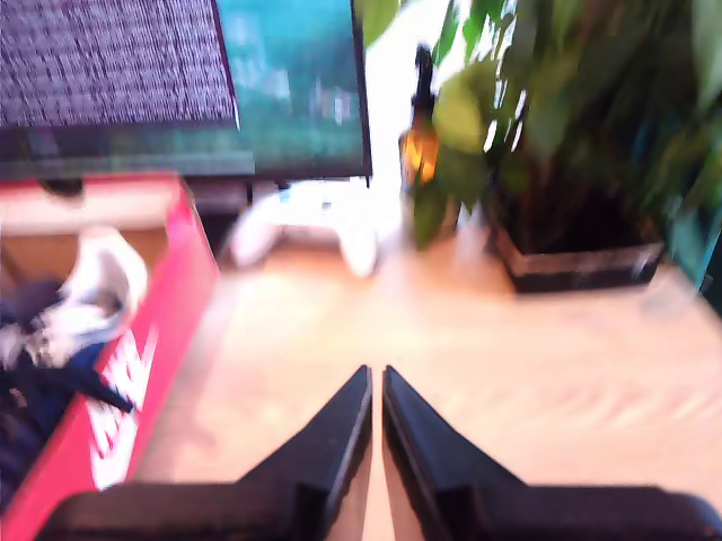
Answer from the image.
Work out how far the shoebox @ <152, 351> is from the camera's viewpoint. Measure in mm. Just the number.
372

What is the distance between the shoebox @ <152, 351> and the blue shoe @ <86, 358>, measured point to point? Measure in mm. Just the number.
61

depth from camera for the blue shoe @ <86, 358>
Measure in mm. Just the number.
314

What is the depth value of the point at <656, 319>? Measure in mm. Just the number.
423

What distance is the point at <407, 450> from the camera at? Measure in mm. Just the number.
90

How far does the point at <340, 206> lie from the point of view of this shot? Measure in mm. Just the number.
532

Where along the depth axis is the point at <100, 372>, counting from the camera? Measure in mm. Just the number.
312

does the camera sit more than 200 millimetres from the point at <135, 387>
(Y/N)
Y.

